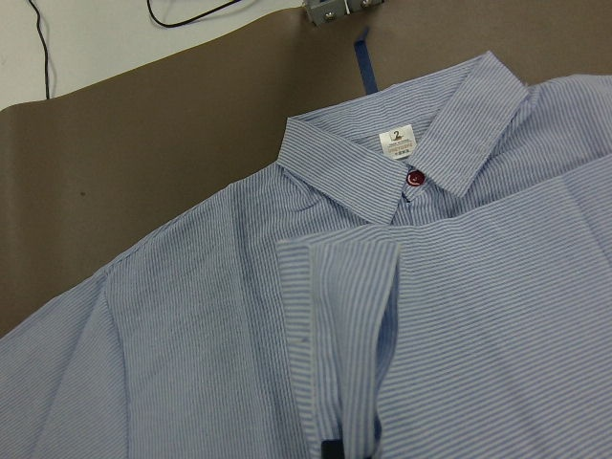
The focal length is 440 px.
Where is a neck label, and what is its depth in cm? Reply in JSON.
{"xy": [398, 141], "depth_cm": 34.3}
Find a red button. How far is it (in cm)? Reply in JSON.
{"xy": [416, 179], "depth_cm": 32.8}
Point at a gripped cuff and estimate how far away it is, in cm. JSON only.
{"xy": [344, 286], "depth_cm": 18.0}
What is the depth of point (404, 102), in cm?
34.9
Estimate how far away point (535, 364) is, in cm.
27.7
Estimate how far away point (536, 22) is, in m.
0.34
